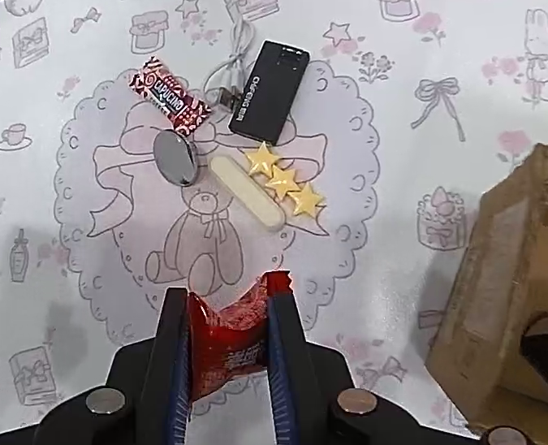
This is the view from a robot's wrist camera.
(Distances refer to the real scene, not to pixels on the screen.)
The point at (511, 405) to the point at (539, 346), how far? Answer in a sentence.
Measured point to point, the point at (511, 405) and the point at (539, 346) are 3.6 centimeters apart.
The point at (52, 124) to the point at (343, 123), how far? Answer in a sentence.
Measured point to point, the point at (52, 124) and the point at (343, 123) are 22.1 centimeters apart.
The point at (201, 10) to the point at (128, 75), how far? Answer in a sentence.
Measured point to point, the point at (201, 10) and the point at (128, 75) are 7.3 centimeters apart.
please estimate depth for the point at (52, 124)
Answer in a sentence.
The point at (52, 124) has a depth from the camera of 35.6 centimeters.
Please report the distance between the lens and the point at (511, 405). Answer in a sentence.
In camera coordinates, the point at (511, 405) has a depth of 24.2 centimeters.
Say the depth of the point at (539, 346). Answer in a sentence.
Seen from the camera, the point at (539, 346) lies at a depth of 24.6 centimeters.
